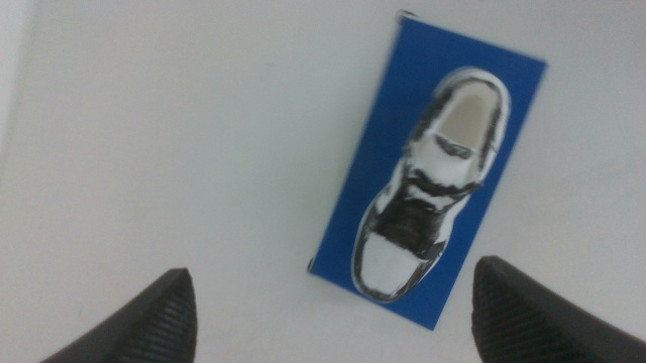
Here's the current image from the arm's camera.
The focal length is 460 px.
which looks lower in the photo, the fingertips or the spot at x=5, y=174 The fingertips
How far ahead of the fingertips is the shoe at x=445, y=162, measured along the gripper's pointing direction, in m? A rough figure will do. 0.15 m
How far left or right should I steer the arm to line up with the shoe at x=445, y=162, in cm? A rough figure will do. Right 7 cm
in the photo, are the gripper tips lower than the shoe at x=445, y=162 Yes
